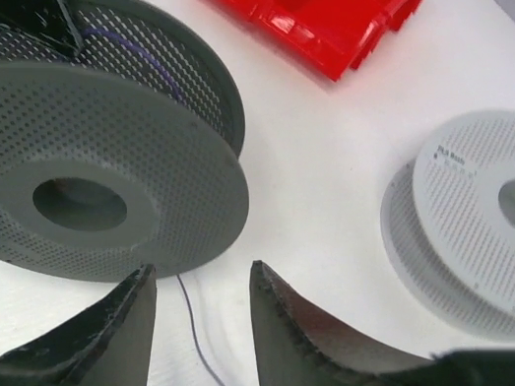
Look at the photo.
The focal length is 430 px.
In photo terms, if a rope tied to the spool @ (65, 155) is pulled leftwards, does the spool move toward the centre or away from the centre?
away from the centre

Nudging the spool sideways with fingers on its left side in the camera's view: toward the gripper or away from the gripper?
toward the gripper

